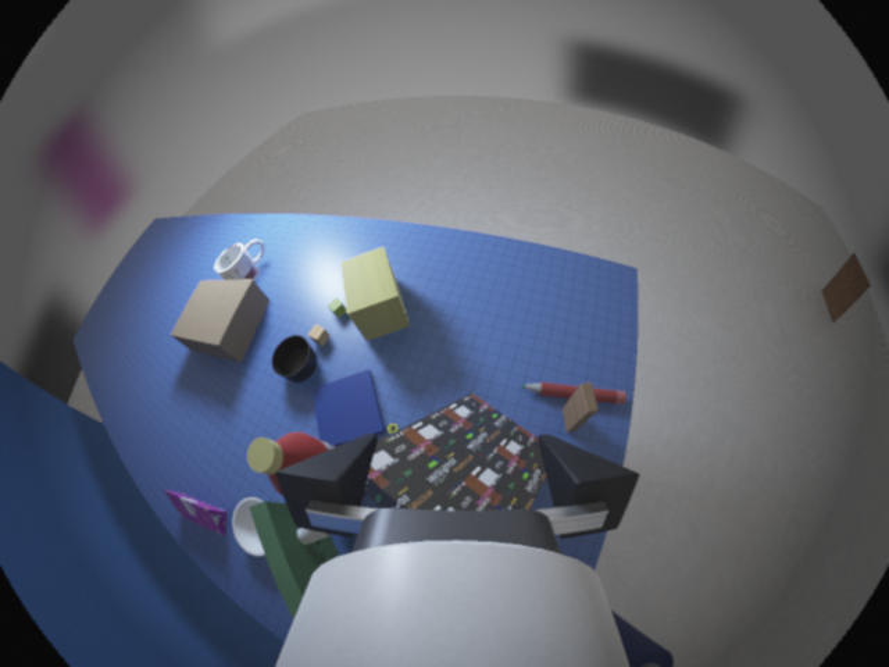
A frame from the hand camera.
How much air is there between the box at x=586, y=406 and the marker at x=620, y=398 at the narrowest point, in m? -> 0.010
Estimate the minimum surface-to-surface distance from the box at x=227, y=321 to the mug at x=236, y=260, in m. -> 0.015
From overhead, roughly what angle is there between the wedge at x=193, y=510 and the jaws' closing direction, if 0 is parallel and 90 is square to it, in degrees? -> 0
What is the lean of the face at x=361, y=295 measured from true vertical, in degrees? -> 90
